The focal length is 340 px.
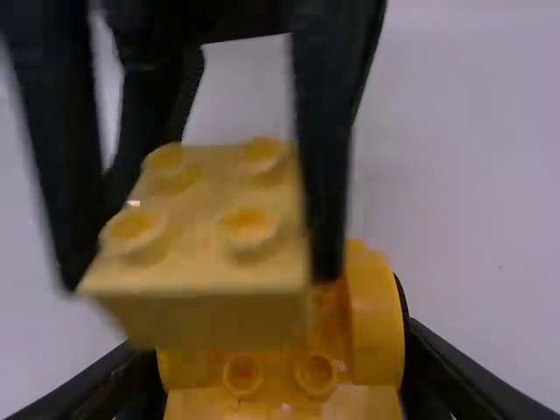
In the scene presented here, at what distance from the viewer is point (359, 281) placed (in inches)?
2.93

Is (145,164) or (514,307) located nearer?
(145,164)

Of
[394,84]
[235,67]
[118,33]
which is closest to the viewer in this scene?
[118,33]

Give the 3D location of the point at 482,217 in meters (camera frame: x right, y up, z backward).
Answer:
(0.078, -0.001, -0.131)

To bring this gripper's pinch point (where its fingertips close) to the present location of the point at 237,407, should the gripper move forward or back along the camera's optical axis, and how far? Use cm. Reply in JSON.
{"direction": "back", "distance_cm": 2.6}

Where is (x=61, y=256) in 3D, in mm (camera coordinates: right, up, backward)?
(-33, -6, -50)

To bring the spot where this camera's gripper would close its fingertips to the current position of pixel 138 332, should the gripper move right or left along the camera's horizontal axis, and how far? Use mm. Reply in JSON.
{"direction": "left", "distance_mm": 24}

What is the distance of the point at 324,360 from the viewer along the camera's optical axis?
0.071 m

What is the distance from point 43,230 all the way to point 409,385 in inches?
5.81

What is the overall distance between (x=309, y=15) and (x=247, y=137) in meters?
0.134

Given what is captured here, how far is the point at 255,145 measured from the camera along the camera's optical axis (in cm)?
6.3

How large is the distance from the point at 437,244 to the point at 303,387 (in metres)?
0.080

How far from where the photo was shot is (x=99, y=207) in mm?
53

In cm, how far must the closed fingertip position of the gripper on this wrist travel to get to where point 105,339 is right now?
5.9

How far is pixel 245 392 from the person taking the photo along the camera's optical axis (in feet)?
0.228

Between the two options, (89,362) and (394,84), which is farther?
(394,84)

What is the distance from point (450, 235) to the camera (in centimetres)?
12.7

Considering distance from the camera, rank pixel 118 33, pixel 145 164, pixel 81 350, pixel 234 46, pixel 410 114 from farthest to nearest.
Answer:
pixel 234 46, pixel 410 114, pixel 81 350, pixel 118 33, pixel 145 164

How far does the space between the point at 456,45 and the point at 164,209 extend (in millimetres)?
248

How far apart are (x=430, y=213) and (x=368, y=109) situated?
7.6cm

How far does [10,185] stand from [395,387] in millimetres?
185

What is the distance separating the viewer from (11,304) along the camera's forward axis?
119 millimetres

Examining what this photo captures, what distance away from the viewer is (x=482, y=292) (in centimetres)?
11.1

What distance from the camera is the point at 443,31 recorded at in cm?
24.6

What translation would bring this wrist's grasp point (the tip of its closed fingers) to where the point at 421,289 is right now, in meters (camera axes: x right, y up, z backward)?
(0.046, 0.010, -0.018)

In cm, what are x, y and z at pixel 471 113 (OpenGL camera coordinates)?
(9.9, 5.3, -17.7)

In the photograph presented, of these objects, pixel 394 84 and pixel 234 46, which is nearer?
pixel 394 84
